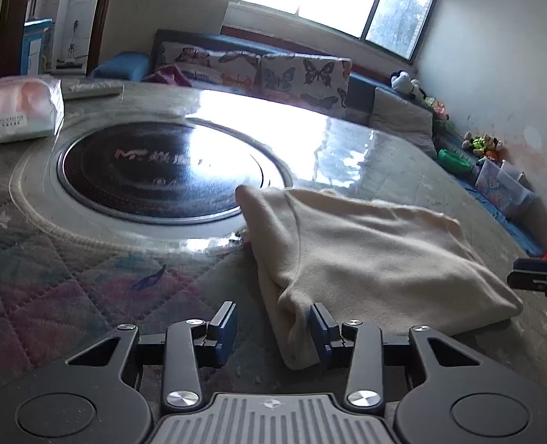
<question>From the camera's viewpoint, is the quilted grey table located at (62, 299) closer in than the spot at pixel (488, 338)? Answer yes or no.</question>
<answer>yes</answer>
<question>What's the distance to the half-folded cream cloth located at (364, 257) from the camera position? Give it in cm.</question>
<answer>About 22.8 cm from the camera.</answer>
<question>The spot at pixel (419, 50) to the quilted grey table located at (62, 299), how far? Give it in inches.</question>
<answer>139.2 in or so.</answer>
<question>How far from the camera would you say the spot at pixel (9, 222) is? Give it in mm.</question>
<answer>Looks like 174 mm.</answer>
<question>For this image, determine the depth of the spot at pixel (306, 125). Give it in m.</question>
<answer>The spot at pixel (306, 125) sits about 0.560 m away.</answer>
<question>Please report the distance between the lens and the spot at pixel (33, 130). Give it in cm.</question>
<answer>25.6 cm from the camera.</answer>
